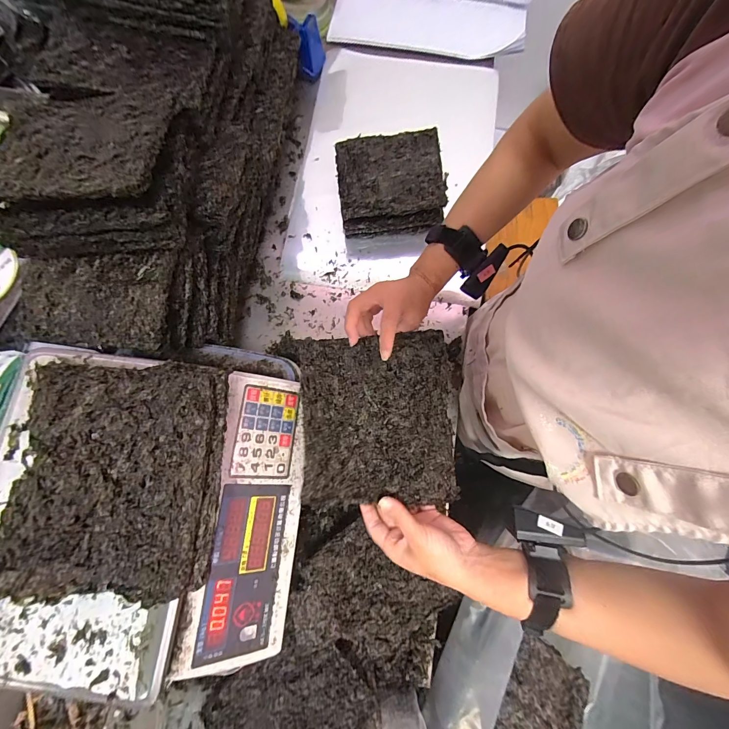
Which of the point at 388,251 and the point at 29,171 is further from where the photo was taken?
the point at 388,251

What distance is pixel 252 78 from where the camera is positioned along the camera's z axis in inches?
24.95

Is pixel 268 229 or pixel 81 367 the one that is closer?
pixel 81 367

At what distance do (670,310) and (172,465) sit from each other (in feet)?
1.278

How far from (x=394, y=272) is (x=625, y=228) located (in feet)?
1.731

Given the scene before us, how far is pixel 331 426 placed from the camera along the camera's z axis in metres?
0.400

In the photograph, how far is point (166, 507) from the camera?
12.02 inches

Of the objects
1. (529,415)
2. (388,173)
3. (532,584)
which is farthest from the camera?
(388,173)

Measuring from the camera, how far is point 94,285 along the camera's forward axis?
43.9 cm

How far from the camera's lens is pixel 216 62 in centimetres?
53.4

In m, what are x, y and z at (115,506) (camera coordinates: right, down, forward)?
(-0.224, 0.128, 0.305)

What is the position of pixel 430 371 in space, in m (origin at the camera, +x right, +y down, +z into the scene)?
(0.076, 0.008, 0.392)

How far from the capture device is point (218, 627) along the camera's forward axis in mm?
372

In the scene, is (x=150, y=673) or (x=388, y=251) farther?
(x=388, y=251)

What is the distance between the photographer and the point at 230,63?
22.85 inches

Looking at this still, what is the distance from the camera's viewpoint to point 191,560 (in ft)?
0.990

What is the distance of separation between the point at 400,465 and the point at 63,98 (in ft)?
2.058

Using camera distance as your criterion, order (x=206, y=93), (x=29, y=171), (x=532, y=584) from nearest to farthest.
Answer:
(x=532, y=584) < (x=29, y=171) < (x=206, y=93)

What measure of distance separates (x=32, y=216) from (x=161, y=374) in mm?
259

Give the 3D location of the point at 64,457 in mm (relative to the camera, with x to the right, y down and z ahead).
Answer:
(-279, 87, 315)

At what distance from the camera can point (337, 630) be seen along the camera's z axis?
20.30 inches

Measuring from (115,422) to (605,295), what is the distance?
415mm

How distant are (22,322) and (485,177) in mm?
612
